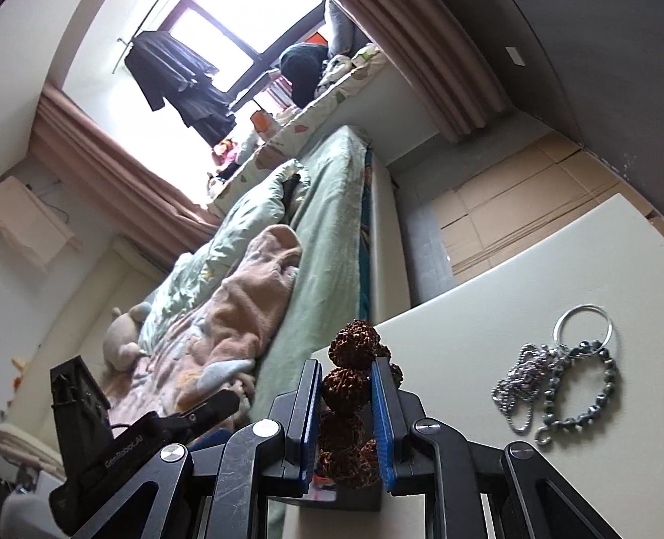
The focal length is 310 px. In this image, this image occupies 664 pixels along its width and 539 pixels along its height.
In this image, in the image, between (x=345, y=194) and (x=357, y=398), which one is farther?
(x=345, y=194)

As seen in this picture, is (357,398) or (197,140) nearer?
(357,398)

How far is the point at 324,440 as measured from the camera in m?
0.114

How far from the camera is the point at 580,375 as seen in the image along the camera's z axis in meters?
0.162

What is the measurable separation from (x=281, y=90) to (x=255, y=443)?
2523mm

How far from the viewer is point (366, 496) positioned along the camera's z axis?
198 millimetres

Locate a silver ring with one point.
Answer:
(582, 325)

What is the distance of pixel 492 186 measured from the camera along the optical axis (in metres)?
1.072

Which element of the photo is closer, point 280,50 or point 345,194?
point 345,194

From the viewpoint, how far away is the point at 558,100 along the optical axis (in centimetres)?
76.0

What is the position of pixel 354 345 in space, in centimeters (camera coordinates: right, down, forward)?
(0.9, 3.2, 12.6)

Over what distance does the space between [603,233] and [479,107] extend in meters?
1.408

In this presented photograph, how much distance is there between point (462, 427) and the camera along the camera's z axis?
0.686ft

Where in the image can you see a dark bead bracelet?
(590, 396)

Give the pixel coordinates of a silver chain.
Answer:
(520,387)

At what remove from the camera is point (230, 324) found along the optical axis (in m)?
0.561

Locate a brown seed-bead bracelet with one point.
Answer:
(346, 387)

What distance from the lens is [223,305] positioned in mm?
590

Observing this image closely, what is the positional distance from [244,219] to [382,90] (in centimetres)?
105.6

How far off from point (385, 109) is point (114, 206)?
6.343 feet

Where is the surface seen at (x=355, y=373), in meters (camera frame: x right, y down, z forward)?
(0.009, 0.042, 0.121)
